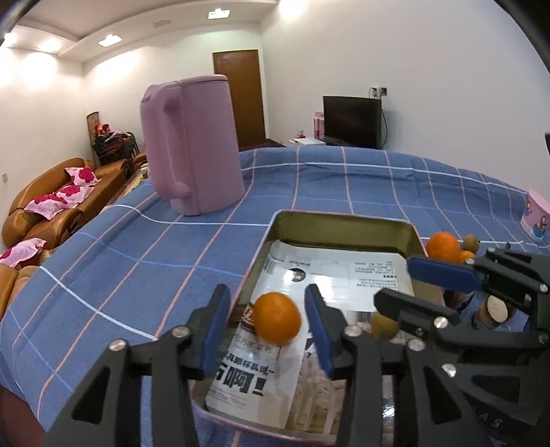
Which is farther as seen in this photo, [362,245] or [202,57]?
[202,57]

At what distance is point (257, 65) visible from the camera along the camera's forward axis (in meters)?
3.468

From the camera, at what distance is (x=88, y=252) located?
0.220m

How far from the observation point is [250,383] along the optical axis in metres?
0.118

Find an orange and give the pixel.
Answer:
[276, 319]

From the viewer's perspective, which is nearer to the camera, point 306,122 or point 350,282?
point 350,282

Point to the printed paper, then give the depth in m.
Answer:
(329, 276), 0.206 m

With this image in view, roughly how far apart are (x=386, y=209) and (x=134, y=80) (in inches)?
177.91

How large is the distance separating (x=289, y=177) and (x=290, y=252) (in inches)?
7.93

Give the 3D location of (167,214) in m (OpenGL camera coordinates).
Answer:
(-0.181, 0.016, -0.336)

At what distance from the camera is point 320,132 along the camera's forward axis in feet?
7.172

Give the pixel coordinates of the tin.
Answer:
(344,219)

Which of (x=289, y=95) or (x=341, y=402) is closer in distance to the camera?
(x=341, y=402)

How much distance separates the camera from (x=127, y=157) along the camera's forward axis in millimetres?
2943

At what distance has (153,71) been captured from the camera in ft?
9.221

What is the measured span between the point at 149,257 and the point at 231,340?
0.541 ft

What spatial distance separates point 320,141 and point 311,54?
1.188 m

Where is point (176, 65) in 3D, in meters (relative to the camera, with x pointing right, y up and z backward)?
(-1.754, 2.949, -2.930)

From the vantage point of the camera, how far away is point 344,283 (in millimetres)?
198

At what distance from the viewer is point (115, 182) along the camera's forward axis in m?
2.172
